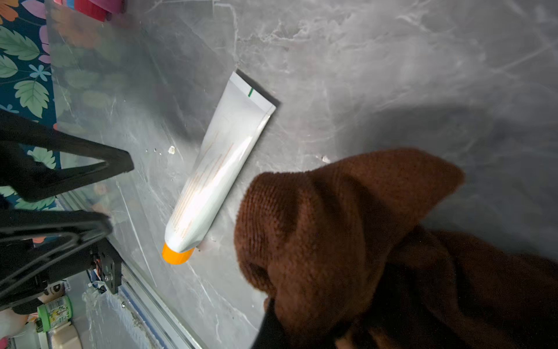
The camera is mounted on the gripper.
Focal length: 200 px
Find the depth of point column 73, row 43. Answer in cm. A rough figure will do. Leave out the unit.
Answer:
34
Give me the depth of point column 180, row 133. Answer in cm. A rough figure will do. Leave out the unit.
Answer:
20
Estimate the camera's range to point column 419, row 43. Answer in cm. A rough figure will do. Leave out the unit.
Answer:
9
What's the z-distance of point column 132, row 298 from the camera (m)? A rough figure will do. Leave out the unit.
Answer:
0.32
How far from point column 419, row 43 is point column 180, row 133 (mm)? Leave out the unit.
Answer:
204
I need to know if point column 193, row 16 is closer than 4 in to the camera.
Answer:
nope
